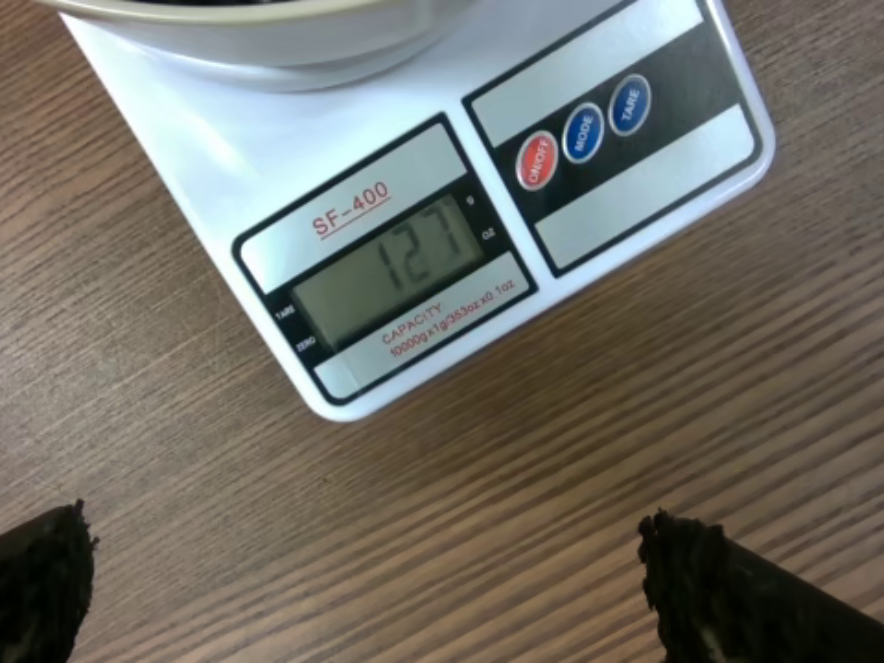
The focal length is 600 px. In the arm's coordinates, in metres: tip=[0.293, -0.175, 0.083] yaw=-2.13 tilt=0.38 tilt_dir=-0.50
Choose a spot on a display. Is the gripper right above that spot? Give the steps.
Display: at (374, 282)
Going straight down, the gripper lands at: (386, 418)
Error right in the image ≈ -0.003 m
Error up in the image ≈ 0.042 m
Image right, in the arm's axes = (cos(yaw), sin(yaw)) = (cos(-2.13), sin(-2.13)) = (-0.531, -0.848)
Image up, in the arm's axes = (-sin(yaw), cos(yaw)) = (0.848, -0.531)
Move = error right × image right + error up × image up = -0.003 × (-0.531, -0.848) + 0.042 × (0.848, -0.531) = (0.037, -0.020) m
Target = tip + move = (0.293, -0.175) + (0.037, -0.020) = (0.330, -0.195) m
Distance to move = √(0.037² + (-0.020)²) = 0.042 m
Lined up (within 0.02 m)? 0.042 ≥ 0.02, so no
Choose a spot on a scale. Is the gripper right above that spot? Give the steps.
Scale: at (411, 201)
Going straight down, the gripper lands at: (386, 418)
Error right in the image ≈ 0.006 m
Error up in the image ≈ 0.064 m
Image right, in the arm's axes = (cos(yaw), sin(yaw)) = (cos(-2.13), sin(-2.13)) = (-0.531, -0.848)
Image up, in the arm's axes = (-sin(yaw), cos(yaw)) = (0.848, -0.531)
Move = error right × image right + error up × image up = 0.006 × (-0.531, -0.848) + 0.064 × (0.848, -0.531) = (0.051, -0.039) m
Target = tip + move = (0.293, -0.175) + (0.051, -0.039) = (0.344, -0.214) m
Distance to move = √(0.051² + (-0.039)²) = 0.064 m
Lined up (within 0.02 m)? 0.064 ≥ 0.02, so no
